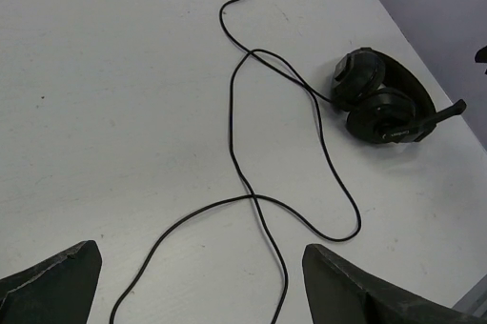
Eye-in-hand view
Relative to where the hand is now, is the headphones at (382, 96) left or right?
Right.

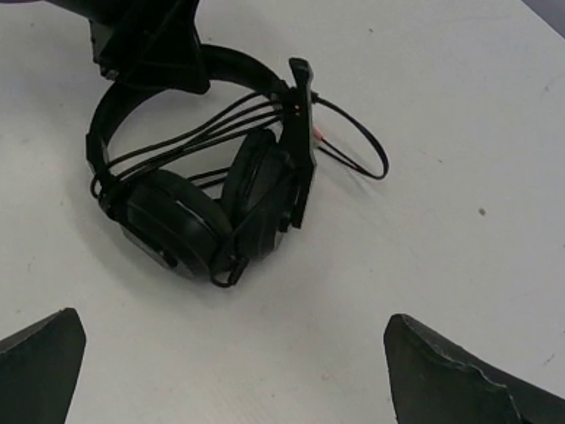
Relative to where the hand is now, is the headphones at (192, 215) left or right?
Left.

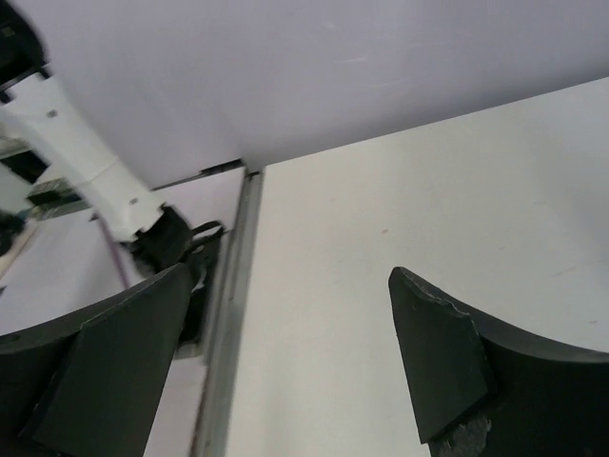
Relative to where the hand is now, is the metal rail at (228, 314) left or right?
Left.

